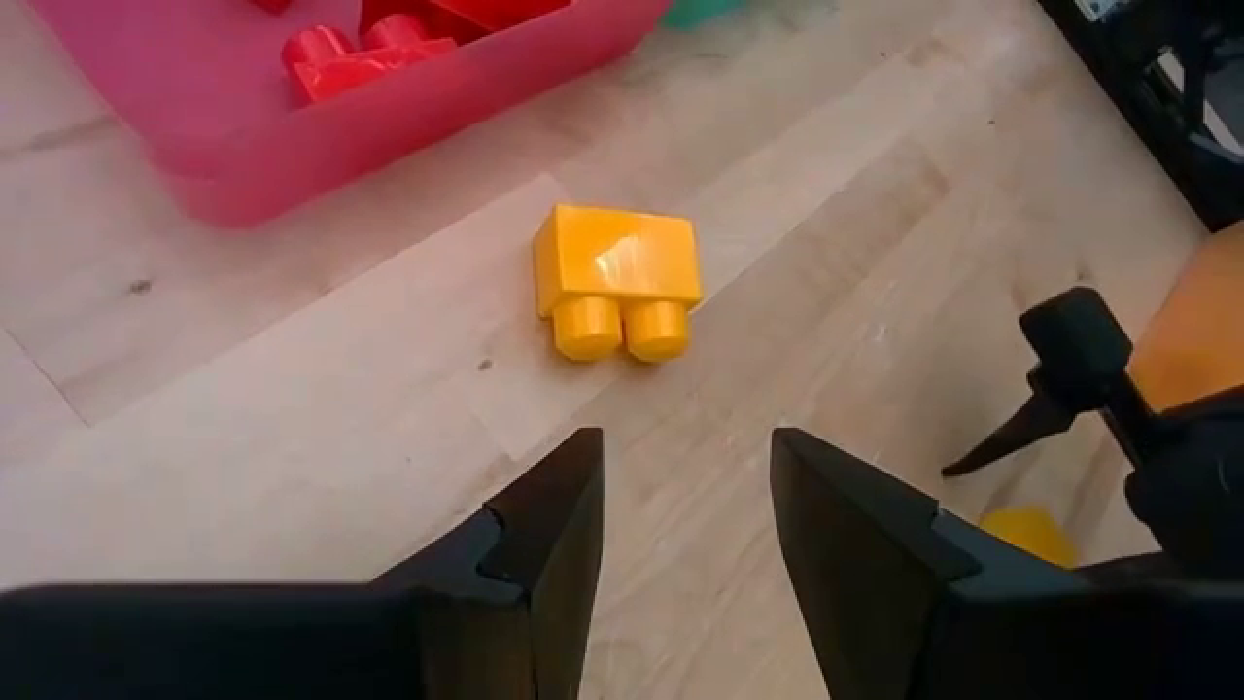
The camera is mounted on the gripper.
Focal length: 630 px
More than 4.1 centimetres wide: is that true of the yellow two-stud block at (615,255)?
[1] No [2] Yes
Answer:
2
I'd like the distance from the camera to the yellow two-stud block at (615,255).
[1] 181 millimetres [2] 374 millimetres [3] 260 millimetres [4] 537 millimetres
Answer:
3
